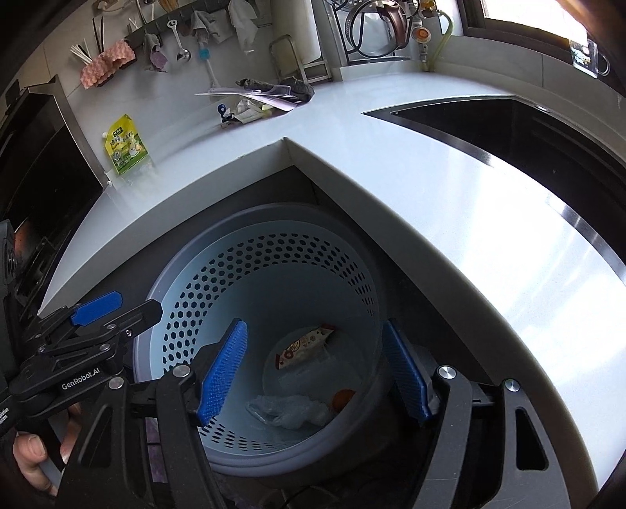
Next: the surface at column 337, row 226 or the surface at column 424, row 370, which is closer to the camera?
surface at column 424, row 370
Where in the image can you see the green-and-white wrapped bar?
No green-and-white wrapped bar in view.
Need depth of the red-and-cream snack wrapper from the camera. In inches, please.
15.7
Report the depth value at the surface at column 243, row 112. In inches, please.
12.6
